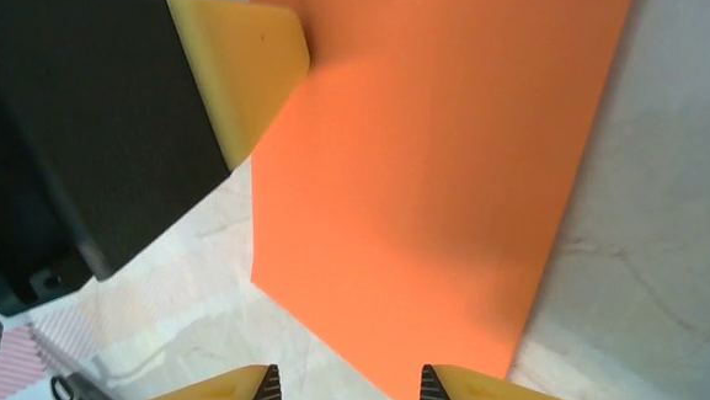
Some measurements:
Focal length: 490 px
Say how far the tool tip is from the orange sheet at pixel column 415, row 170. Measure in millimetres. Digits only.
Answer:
50
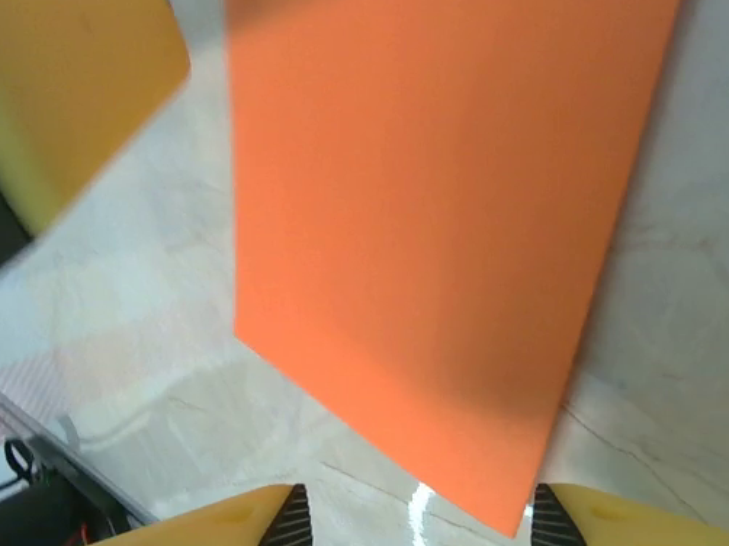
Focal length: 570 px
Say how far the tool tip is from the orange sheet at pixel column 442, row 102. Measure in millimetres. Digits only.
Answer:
67
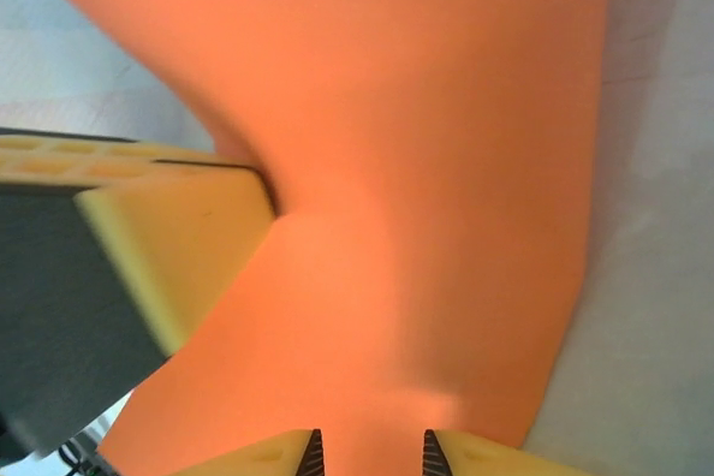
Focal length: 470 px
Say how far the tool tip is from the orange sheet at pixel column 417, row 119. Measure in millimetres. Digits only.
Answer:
63
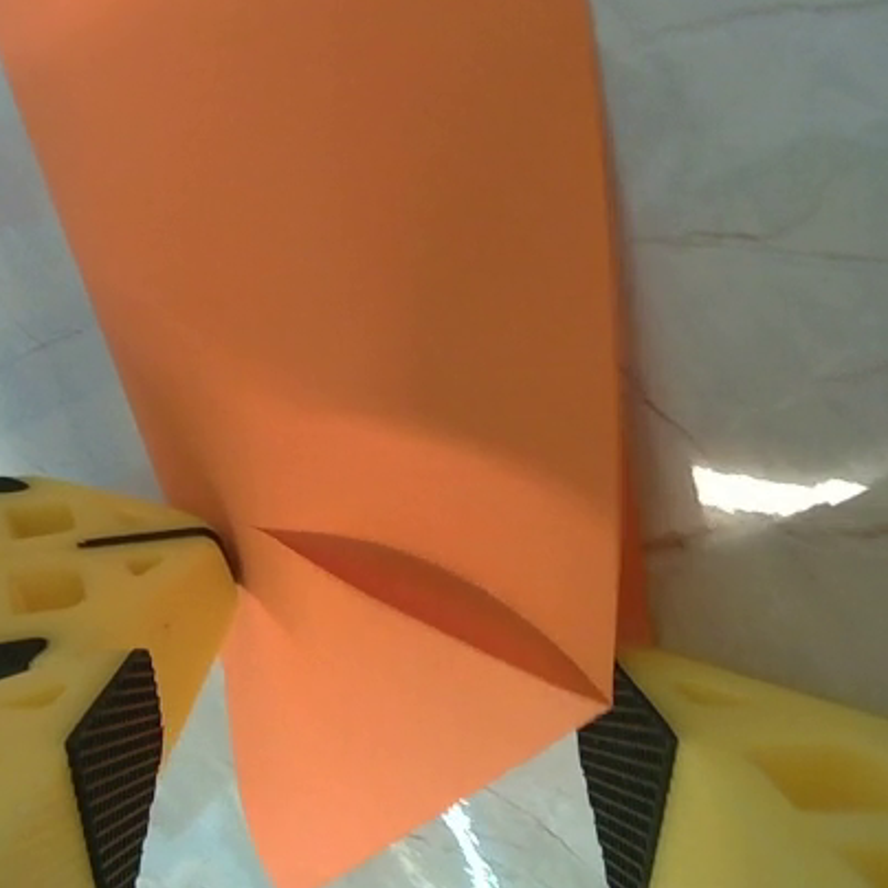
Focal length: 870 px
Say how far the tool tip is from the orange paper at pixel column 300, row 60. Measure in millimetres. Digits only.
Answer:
69
